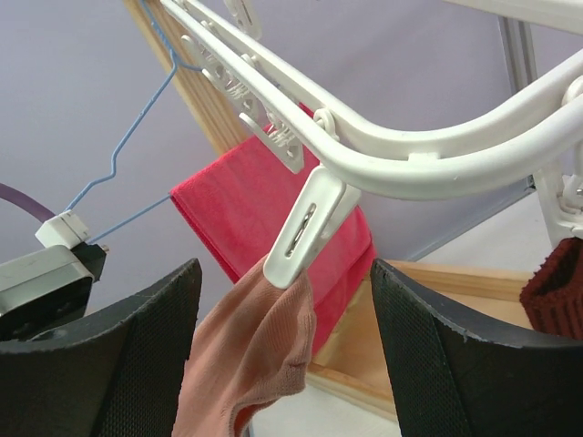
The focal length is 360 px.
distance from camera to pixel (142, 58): 20 inches.
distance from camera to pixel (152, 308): 4 inches.
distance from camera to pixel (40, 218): 7 inches.
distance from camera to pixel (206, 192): 16 inches.
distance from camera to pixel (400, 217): 28 inches.
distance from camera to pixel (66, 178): 22 inches.
